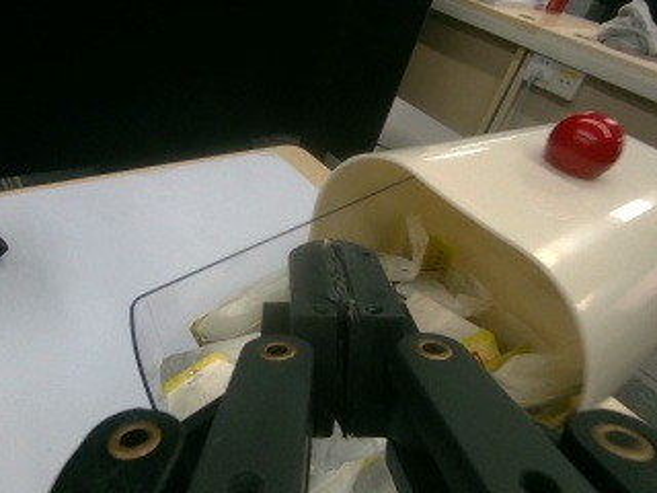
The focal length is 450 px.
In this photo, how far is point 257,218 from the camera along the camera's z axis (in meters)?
0.465

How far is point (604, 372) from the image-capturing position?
13.4cm

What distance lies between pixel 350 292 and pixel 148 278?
31.5 centimetres

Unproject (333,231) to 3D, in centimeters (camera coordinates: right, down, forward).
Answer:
(0.2, -0.7, 21.6)

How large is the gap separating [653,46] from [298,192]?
1.298 m

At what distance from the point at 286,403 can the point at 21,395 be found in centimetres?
28.8

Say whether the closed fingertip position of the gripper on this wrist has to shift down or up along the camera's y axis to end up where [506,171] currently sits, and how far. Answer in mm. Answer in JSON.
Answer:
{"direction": "up", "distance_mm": 34}

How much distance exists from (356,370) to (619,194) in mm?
146

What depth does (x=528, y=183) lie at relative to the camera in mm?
167

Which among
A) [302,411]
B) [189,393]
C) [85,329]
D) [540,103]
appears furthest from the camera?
[540,103]

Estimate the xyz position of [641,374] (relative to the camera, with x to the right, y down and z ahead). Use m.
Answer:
(0.964, 0.398, 1.472)

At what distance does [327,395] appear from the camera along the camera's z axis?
0.270ft

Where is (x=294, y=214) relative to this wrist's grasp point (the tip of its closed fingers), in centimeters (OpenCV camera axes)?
(-3.6, -4.1, 37.6)

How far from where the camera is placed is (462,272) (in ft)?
0.753

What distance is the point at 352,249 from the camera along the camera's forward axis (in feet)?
0.400

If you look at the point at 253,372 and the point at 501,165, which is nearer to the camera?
the point at 253,372

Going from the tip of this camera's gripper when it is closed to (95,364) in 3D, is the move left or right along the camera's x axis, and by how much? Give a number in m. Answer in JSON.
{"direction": "left", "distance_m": 0.159}

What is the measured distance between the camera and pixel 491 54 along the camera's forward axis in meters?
1.492

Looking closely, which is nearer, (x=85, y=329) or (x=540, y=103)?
(x=85, y=329)

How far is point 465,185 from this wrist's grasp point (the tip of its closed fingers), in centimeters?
6.9

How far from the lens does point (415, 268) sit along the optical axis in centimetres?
22.4

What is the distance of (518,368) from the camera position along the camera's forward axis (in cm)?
17.1

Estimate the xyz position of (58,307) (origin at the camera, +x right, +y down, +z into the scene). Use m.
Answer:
(-0.205, 0.046, 0.320)

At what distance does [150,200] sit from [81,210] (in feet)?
0.222

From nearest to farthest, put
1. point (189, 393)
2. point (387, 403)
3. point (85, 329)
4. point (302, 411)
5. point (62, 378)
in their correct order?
point (302, 411)
point (387, 403)
point (189, 393)
point (62, 378)
point (85, 329)

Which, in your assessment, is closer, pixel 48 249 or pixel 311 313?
pixel 311 313

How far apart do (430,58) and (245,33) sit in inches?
34.52
